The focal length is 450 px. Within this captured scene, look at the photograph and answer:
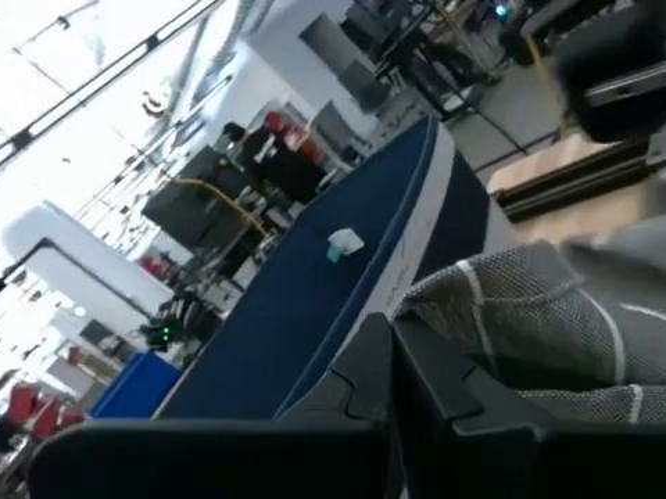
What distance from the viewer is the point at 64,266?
289.4cm

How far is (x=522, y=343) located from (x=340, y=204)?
44.3 centimetres

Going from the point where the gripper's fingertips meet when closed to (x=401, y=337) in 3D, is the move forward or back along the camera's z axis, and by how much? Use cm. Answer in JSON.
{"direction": "back", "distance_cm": 2.3}

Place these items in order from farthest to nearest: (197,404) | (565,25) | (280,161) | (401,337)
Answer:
(280,161) → (565,25) → (197,404) → (401,337)

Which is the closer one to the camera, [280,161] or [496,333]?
[496,333]

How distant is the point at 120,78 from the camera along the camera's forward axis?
3.361 meters

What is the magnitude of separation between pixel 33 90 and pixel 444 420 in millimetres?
3684

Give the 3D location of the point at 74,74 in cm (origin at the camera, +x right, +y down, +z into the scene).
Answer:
(-175.4, -119.2, 311.3)

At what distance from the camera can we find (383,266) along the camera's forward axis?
0.281 meters

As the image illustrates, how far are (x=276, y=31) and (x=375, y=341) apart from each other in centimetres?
488.1

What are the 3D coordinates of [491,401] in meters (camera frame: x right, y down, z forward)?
(0.022, 0.021, 0.061)

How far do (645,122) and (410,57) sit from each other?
3952mm

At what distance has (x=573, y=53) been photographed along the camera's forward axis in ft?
0.638

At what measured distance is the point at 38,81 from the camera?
9.894 ft

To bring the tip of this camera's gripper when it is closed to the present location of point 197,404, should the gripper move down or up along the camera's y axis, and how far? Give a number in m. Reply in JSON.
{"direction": "down", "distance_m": 0.145}

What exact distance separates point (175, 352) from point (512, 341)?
8.721ft

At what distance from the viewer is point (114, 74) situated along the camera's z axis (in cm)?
314.7

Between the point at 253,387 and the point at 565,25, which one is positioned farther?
the point at 565,25

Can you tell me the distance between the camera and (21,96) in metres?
2.961

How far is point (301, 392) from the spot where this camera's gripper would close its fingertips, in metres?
0.140

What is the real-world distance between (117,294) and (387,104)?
2.759 meters

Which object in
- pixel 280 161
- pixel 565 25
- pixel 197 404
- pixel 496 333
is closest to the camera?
pixel 496 333

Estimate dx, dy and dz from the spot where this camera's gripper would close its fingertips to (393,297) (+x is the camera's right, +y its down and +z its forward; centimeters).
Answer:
(2.4, 1.0, 17.5)

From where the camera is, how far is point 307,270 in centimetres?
58.2

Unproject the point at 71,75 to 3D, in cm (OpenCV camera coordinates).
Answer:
(-176.5, -117.7, 310.0)

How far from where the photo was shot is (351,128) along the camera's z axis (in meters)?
3.798

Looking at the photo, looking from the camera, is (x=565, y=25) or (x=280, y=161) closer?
(x=565, y=25)
